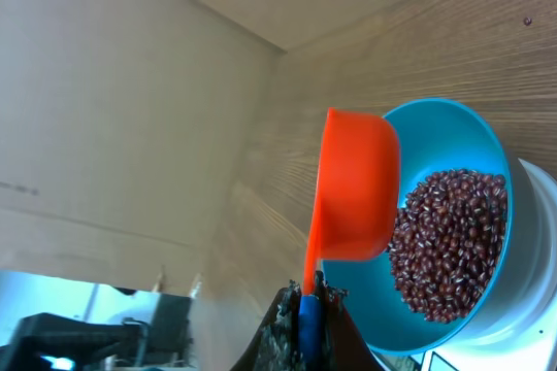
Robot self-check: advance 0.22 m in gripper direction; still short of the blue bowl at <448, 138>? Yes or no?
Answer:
No.
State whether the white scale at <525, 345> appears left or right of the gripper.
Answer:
Right.
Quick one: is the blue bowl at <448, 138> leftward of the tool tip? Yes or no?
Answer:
No.
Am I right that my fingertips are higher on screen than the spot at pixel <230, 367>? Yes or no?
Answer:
Yes.
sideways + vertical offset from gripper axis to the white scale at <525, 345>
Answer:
Right by 0.128 m; down by 0.105 m.
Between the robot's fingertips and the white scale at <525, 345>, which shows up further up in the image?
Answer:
The robot's fingertips.
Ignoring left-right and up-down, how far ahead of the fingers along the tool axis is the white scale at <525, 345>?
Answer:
Roughly 0.074 m.
